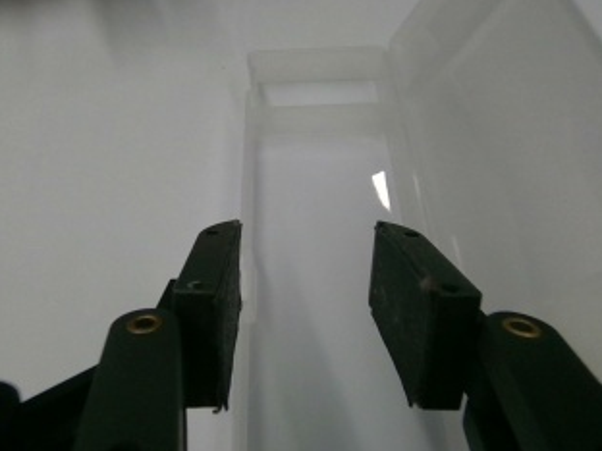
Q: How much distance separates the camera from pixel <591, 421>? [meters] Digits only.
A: 0.054
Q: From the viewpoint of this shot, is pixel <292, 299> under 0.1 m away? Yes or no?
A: No.
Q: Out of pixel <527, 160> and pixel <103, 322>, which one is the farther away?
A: pixel <527, 160>
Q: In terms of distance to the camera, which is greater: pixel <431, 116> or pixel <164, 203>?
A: pixel <431, 116>
